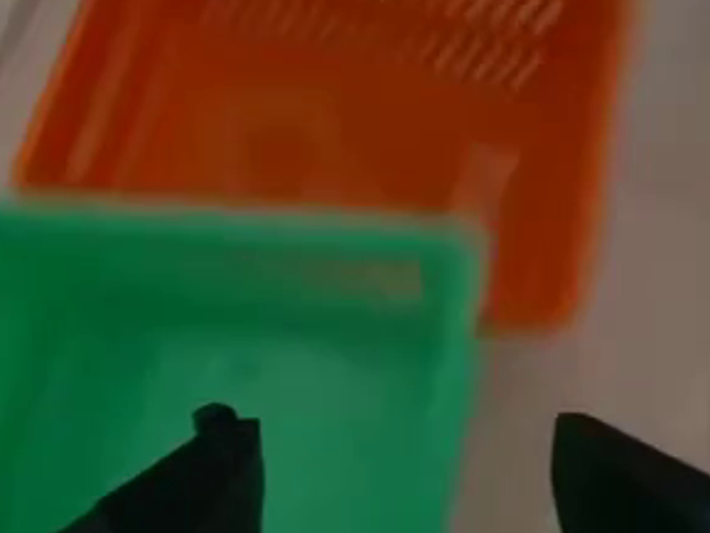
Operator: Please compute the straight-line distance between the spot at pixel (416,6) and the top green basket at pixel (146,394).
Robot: 152 millimeters.
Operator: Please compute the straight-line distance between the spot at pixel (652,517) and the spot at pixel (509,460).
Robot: 174 millimeters.
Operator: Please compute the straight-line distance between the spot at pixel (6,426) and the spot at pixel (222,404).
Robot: 64 millimeters.
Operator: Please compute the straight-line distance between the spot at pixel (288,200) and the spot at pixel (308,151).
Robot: 20 millimeters.
